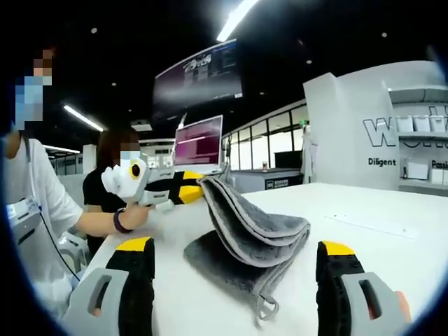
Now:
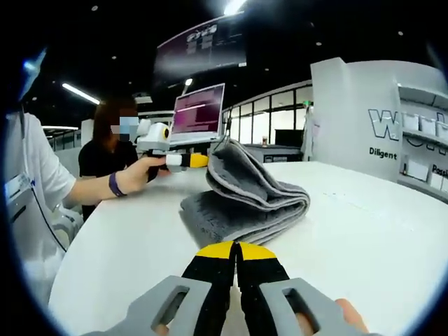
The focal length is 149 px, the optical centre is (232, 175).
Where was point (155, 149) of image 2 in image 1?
moved
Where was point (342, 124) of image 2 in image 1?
[339, 139]
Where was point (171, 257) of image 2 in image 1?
[183, 291]
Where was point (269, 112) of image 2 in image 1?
[267, 135]
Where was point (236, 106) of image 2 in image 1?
[234, 131]
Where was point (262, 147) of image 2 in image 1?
[262, 172]
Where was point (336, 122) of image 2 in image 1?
[333, 139]
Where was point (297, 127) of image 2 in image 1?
[296, 148]
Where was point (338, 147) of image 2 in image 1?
[337, 163]
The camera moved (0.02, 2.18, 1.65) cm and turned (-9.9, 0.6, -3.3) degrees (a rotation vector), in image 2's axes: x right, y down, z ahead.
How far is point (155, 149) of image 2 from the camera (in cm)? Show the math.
Match in image 1: it moved, so can't triangulate
Estimated depth ≈ 29.8 cm
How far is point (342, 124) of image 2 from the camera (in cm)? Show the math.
Match in image 1: (339, 139)
Lens distortion: too large to triangulate
Estimated depth ≈ 194.8 cm
